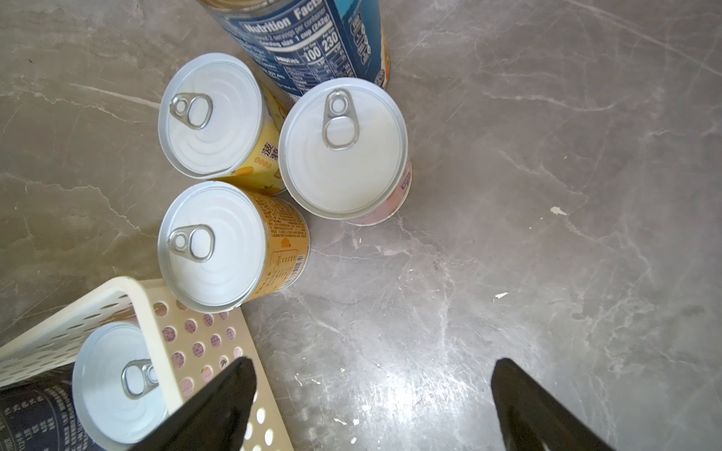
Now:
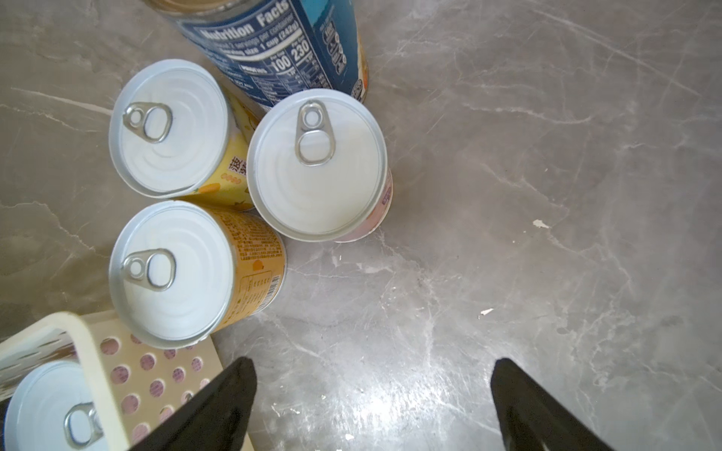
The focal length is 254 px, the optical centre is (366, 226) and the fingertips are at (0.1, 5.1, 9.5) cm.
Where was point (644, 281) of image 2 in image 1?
[665, 270]
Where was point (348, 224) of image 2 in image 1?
[369, 205]
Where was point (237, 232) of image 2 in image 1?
[268, 211]
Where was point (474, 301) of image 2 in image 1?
[488, 284]
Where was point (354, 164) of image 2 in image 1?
[376, 148]
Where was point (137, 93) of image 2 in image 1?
[182, 84]
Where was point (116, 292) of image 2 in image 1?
[164, 262]
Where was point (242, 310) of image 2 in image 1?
[271, 283]
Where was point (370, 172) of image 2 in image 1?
[391, 156]
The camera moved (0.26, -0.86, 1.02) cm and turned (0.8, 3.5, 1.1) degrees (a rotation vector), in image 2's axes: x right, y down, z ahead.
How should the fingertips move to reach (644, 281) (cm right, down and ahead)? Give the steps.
Match in image 1: (665, 270)
Lens distortion: small
With the camera's turn undone = (665, 270) rotated by (-0.8, -3.5, -1.1) degrees = (632, 265)
Parallax in y = 265 - 281 = -16 px
Pixels from centre = 265 - 226 = 39 px
Depth = (focal length × move down - pixels from centre × move ahead) / parallax = (254 × (-0.86) - 39 × 1.02) / (-16) = (-218.44 - 39.78) / (-16) = -258.22 / (-16) = 16.1 cm
Right of the camera ≈ 17.6 cm
Down from the camera ≈ 3.2 cm
From the fingertips = (right, down, depth) - fingertips = (17.6, 3.2, 16.1) - (0.1, 5.1, 9.5) = (17.5, -1.9, 6.6) cm
Between the fingers? no
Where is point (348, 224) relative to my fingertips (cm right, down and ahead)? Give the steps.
Match in image 1: (369, 205)
Lens distortion: small
With the camera's turn undone = (369, 205) rotated by (-0.8, -3.5, -1.1) degrees = (353, 209)
Parallax in y = 209 - 224 = -15 px
Pixels from centre = 209 - 226 = -17 px
Depth = (focal length × move down - pixels from centre × move ahead) / parallax = (254 × (-0.86) - (-17) × 1.02) / (-15) = (-218.44 - (-17.34)) / (-15) = -201.1 / (-15) = 13.4 cm
Right of the camera = (x - centre x) × depth / focal length = (348 - 366) × 13.4 / 254 = -0.9 cm
Down from the camera = (y - centre y) × depth / focal length = (224 - 226) × 13.4 / 254 = -0.1 cm
From the fingertips = (right, down, depth) - fingertips = (-0.9, -0.1, 13.4) - (0.1, 5.1, 9.5) = (-1.0, -5.2, 3.9) cm
Between the fingers? no
